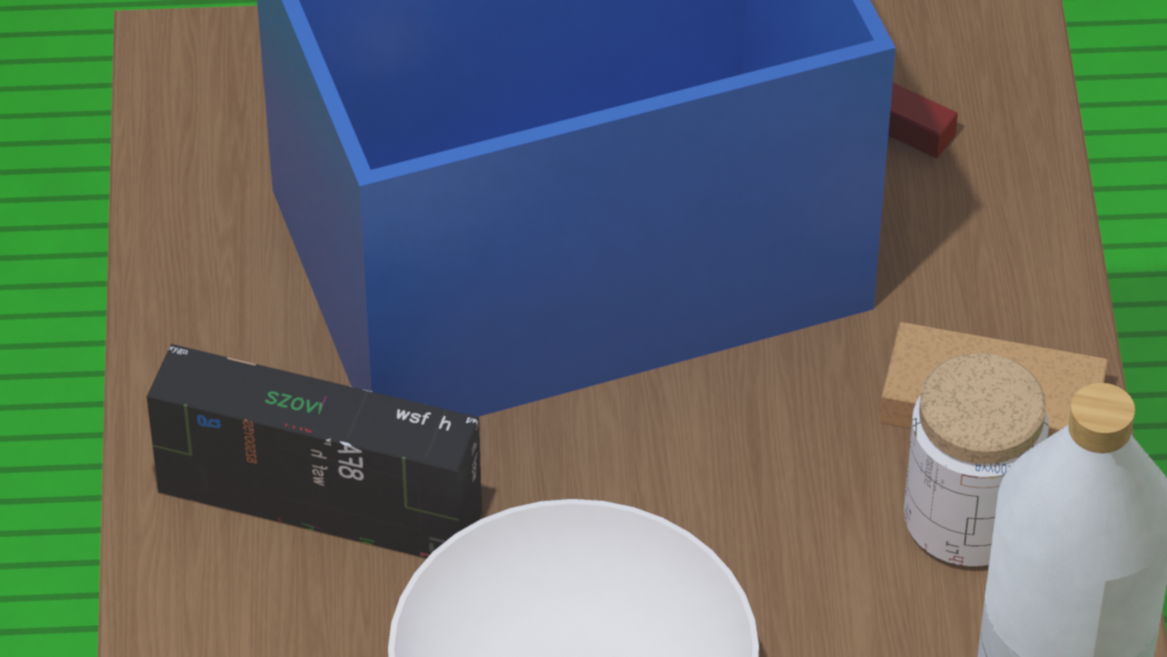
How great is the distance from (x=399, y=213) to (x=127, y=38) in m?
0.400

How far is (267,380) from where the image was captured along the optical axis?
234.9 centimetres

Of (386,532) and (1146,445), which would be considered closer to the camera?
(386,532)

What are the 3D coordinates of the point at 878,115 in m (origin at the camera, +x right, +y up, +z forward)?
(0.160, 0.116, 2.363)

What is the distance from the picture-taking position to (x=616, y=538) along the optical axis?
2343mm

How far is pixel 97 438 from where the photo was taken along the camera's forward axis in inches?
129.17

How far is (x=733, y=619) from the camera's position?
230.5cm

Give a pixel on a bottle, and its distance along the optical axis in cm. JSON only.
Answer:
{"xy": [1079, 541], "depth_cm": 207.9}

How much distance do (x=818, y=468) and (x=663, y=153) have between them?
216 millimetres

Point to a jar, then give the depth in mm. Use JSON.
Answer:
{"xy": [968, 451], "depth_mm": 2300}

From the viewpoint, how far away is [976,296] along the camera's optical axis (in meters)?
2.501

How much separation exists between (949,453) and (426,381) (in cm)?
29.9

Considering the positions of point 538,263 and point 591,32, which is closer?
point 538,263

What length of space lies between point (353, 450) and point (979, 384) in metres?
0.337

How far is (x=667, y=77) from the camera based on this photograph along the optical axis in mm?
2581

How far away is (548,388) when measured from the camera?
2447mm

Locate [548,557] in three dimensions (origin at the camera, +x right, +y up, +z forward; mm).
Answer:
(-19, -124, 2348)

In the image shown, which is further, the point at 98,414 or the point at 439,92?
the point at 98,414

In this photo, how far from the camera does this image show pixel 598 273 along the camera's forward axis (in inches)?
93.83
